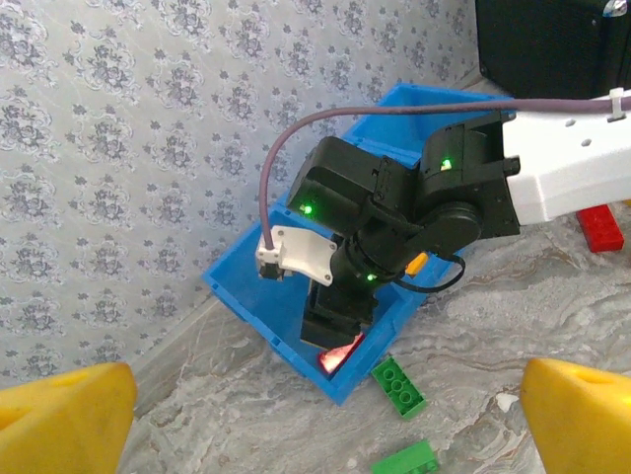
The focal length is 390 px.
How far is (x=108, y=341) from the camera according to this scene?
1.995 feet

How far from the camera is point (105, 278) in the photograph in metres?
0.561

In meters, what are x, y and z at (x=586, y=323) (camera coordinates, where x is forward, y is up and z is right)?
(0.426, -0.095, 0.296)

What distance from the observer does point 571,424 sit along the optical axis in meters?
0.076

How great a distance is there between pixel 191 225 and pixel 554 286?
1.674 ft

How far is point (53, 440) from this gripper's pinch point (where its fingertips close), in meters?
0.055

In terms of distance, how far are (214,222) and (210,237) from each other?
27 millimetres

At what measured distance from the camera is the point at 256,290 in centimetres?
59.5

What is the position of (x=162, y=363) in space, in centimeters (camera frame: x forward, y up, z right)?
(61.1, -20.0, -25.1)

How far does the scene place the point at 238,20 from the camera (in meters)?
0.511

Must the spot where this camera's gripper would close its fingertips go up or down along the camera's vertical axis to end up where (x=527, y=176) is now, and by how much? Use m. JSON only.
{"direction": "up", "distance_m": 0.071}

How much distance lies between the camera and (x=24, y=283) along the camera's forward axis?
50.0cm

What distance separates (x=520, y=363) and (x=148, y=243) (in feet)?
1.700

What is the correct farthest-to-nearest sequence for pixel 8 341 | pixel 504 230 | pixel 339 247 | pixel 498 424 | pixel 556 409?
pixel 8 341, pixel 498 424, pixel 339 247, pixel 504 230, pixel 556 409

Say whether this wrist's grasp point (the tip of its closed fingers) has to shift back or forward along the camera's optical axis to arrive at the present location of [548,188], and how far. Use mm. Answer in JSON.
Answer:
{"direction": "forward", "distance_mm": 138}

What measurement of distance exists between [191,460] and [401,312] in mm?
330

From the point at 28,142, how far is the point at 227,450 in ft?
1.436

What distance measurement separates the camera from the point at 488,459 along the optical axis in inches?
15.03

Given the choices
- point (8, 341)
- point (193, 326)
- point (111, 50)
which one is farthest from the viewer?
point (193, 326)

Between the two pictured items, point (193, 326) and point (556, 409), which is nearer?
point (556, 409)

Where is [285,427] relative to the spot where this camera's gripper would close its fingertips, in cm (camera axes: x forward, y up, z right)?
(38.4, -19.9, -4.5)

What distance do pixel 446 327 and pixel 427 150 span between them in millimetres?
275

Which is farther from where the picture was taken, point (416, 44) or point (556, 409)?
point (416, 44)

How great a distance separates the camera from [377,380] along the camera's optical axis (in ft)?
1.475

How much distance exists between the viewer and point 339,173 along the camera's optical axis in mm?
280

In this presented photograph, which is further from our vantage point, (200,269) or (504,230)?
(200,269)

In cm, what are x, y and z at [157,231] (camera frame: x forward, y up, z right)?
(57.5, 0.9, -24.3)
